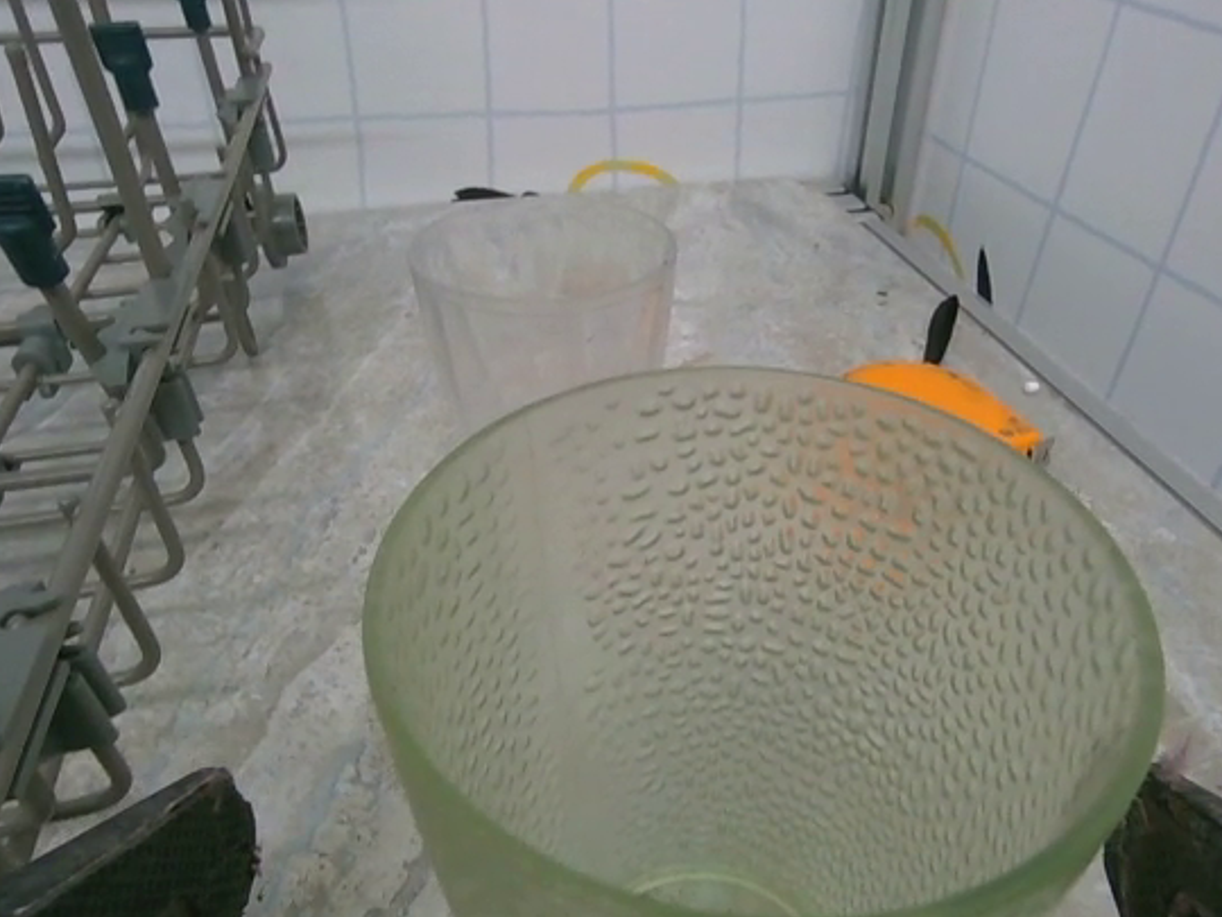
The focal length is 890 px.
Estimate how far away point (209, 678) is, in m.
0.222
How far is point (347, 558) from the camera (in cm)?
25.8
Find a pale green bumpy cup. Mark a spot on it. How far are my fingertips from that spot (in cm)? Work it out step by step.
Where the fingertips would meet: at (676, 816), depth: about 9.5 cm
Pale green bumpy cup: at (768, 682), depth: about 14.7 cm
Forward = object depth - fingertip depth = 14.7 - 9.5 = 5.2 cm
Right of the fingertips: about 1.6 cm
Down from the fingertips: about -0.3 cm
Total distance = sqrt(forward^2 + right^2 + down^2) = sqrt(5.2^2 + 1.6^2 + (-0.3)^2) = 5.4 cm
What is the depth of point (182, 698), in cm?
21.6
